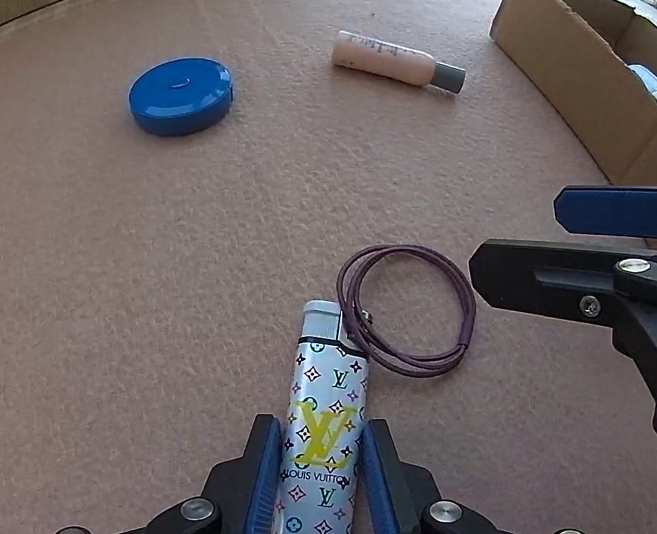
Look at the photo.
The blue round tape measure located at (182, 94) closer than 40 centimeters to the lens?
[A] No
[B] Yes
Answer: B
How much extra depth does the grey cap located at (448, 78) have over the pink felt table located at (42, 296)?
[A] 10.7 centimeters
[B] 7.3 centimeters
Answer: B
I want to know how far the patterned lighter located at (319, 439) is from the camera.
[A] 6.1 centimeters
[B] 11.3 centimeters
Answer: B
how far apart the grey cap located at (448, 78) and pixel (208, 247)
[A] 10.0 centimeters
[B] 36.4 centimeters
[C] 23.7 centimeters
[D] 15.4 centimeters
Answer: D
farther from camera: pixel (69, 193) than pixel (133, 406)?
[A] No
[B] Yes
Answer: B
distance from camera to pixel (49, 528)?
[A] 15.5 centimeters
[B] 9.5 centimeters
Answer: B
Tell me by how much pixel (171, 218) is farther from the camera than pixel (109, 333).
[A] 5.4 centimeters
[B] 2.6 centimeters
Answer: B
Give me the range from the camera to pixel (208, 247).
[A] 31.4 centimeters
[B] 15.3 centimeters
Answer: B
